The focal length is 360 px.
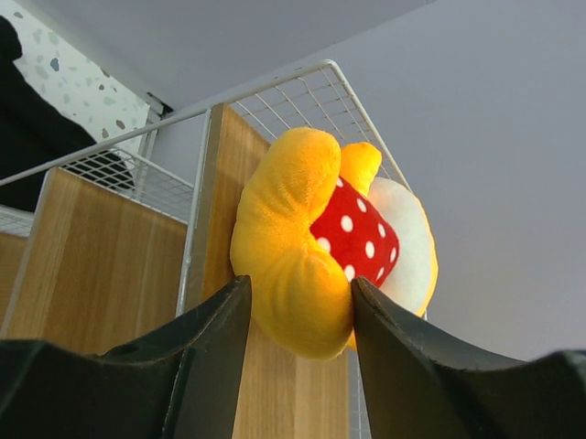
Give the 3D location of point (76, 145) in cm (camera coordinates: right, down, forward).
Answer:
(-32.0, -11.3, 50.9)

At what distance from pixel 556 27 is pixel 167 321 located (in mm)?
517

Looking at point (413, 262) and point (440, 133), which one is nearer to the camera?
point (413, 262)

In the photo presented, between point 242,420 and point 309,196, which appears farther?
point 242,420

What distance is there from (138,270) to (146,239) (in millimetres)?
31

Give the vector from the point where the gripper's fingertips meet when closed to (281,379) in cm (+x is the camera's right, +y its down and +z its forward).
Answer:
(-1.0, 7.7, 7.0)

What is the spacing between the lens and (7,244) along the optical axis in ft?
1.45

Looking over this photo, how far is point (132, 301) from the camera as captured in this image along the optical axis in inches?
12.60

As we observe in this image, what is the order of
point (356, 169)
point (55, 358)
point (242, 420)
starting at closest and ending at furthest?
point (55, 358) < point (242, 420) < point (356, 169)

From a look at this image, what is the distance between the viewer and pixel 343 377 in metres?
0.30

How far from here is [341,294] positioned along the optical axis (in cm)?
13.4

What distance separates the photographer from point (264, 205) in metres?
0.15

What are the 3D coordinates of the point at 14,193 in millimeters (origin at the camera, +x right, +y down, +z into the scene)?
(-361, -40, 448)

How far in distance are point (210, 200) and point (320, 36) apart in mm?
499

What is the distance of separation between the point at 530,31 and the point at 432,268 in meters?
0.37

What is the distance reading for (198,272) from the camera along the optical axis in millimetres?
173

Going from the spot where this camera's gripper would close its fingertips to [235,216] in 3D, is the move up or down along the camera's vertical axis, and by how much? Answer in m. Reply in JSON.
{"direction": "up", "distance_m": 0.023}

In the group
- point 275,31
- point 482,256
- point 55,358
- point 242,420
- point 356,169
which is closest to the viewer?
point 55,358

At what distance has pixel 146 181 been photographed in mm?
664

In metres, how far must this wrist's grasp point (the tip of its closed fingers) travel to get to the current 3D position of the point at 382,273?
0.06

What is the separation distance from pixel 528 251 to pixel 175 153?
584mm

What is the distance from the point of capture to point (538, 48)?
0.41 metres

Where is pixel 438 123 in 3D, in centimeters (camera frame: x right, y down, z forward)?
(17.0, -12.6, 44.1)

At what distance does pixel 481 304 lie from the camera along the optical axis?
1.134 feet

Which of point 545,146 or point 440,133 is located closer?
point 545,146

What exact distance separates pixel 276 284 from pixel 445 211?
31.1cm

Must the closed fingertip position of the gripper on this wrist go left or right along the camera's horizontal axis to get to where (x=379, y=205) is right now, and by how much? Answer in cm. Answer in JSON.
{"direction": "right", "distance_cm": 5.1}
